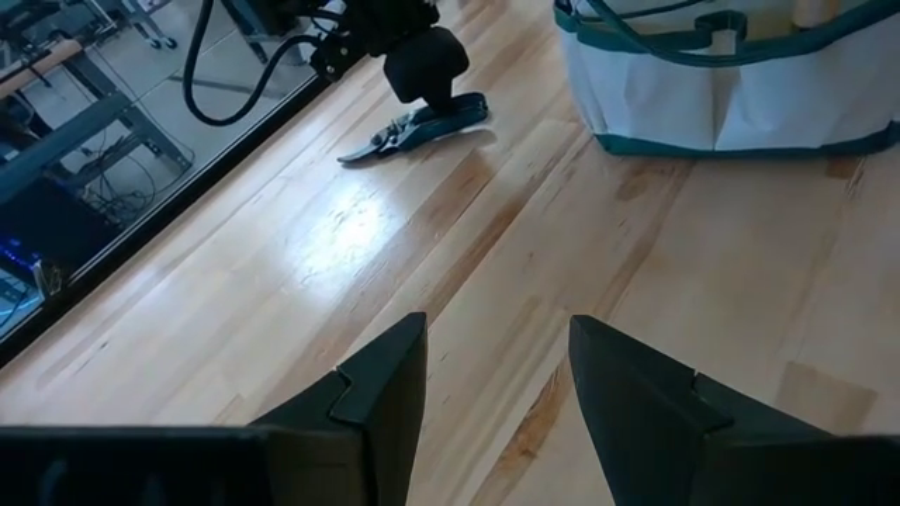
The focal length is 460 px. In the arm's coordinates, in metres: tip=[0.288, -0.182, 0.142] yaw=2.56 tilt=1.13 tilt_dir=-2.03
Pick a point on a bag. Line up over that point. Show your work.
Bag: at (705, 82)
Spot straight below the gripper: (553, 502)
Gap right in the picture ≈ 0.118 m
Gap up in the picture ≈ 0.178 m
Picture right, in the arm's axes = (cos(yaw), sin(yaw)) = (cos(2.56), sin(2.56)) = (-0.836, 0.549)
Picture up, in the arm's axes = (-sin(yaw), cos(yaw)) = (-0.549, -0.836)
Move = gap right × picture right + gap up × picture up = 0.118 × (-0.836, 0.549) + 0.178 × (-0.549, -0.836) = (-0.196, -0.084) m
Goal = tip + move = (0.288, -0.182) + (-0.196, -0.084) = (0.092, -0.266) m
Length of the move = √((-0.196)² + (-0.084)²) = 0.213 m
Lined up already (within 0.02 m)? 0.213 ≥ 0.02, so no
